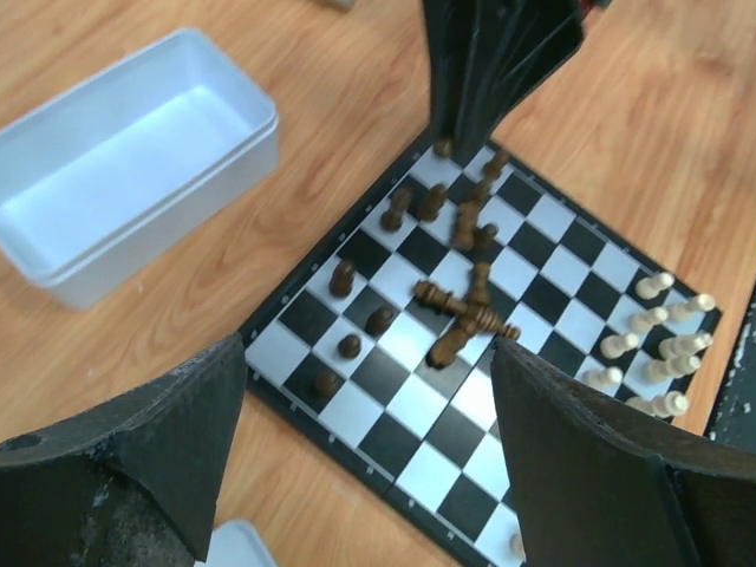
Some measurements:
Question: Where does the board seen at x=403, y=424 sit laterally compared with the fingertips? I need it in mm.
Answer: Just about 21 millimeters to the right.

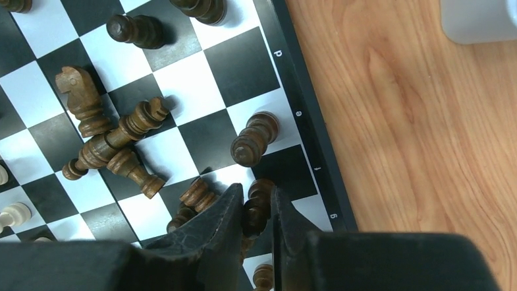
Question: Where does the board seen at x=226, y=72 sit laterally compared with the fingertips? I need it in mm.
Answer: Just about 16 millimeters to the left.

